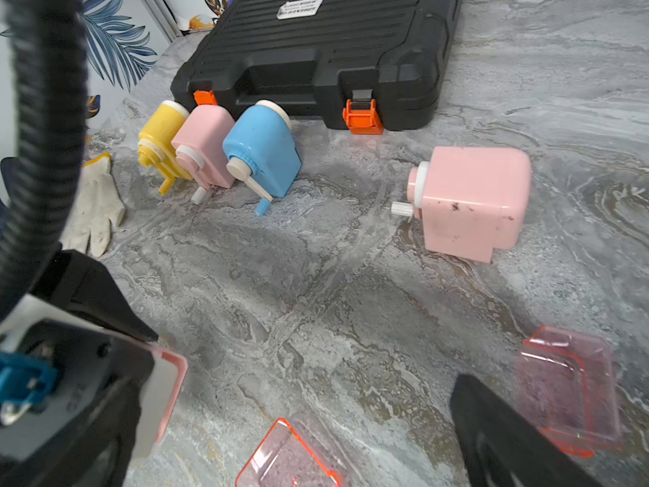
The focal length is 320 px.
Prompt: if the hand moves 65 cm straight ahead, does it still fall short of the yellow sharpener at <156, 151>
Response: Nope.

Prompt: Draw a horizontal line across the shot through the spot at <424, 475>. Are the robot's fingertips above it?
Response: Yep.

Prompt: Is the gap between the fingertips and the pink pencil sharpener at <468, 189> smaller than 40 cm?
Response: Yep.

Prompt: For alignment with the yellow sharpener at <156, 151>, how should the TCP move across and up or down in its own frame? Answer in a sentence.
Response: It's 18.1 cm to the left and 3.2 cm down in the gripper's frame.

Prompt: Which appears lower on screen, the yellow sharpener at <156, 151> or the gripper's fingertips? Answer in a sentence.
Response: In the picture, the gripper's fingertips appear lower than the yellow sharpener at <156, 151>.

